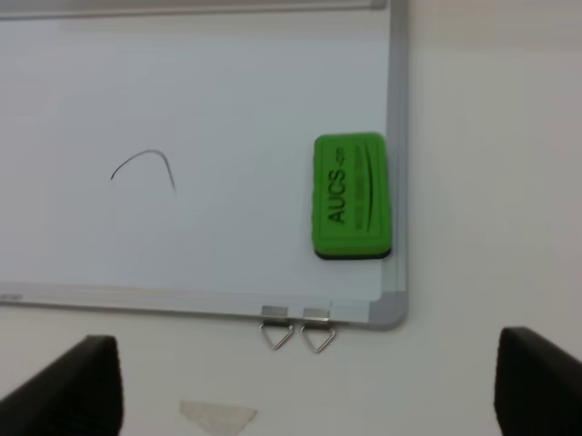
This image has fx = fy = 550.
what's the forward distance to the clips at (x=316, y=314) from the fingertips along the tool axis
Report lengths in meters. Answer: Approximately 0.241 meters.
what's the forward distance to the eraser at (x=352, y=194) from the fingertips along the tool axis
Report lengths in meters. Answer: Approximately 0.306 meters.
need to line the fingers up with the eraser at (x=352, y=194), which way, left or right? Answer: I'd say right.
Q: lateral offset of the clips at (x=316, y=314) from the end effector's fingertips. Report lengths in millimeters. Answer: Something like 22 millimeters to the right.
